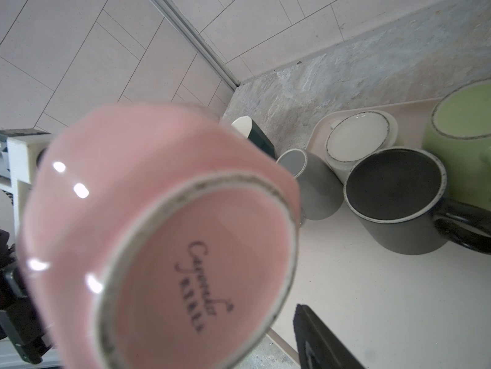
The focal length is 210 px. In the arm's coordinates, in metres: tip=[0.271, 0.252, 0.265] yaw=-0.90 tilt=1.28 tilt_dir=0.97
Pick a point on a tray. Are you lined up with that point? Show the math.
Tray: pixel (429, 310)
Spot straight below the gripper: (372, 353)
Error right in the image ≈ 0.067 m
Error up in the image ≈ 0.030 m
Image right, in the arm's axes = (cos(yaw), sin(yaw)) = (cos(-0.90), sin(-0.90)) = (0.622, -0.783)
Image up, in the arm's axes = (-sin(yaw), cos(yaw)) = (0.783, 0.622)
Move = error right × image right + error up × image up = 0.067 × (0.622, -0.783) + 0.030 × (0.783, 0.622) = (0.065, -0.034) m
New position = tip + move = (0.271, 0.252) + (0.065, -0.034) = (0.336, 0.218) m
Distance to move = √(0.065² + (-0.034)²) = 0.073 m
Lined up (within 0.02 m)? 0.073 ≥ 0.02, so no
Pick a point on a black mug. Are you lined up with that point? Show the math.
Black mug: pixel (394, 188)
Spot straight below the gripper: (372, 353)
Error right in the image ≈ 0.092 m
Error up in the image ≈ 0.110 m
Image right, in the arm's axes = (cos(yaw), sin(yaw)) = (cos(-0.90), sin(-0.90)) = (0.622, -0.783)
Image up, in the arm's axes = (-sin(yaw), cos(yaw)) = (0.783, 0.622)
Move = error right × image right + error up × image up = 0.092 × (0.622, -0.783) + 0.110 × (0.783, 0.622) = (0.143, -0.004) m
New position = tip + move = (0.271, 0.252) + (0.143, -0.004) = (0.414, 0.248) m
Distance to move = √(0.143² + (-0.004)²) = 0.143 m
Lined up (within 0.02 m)? 0.143 ≥ 0.02, so no
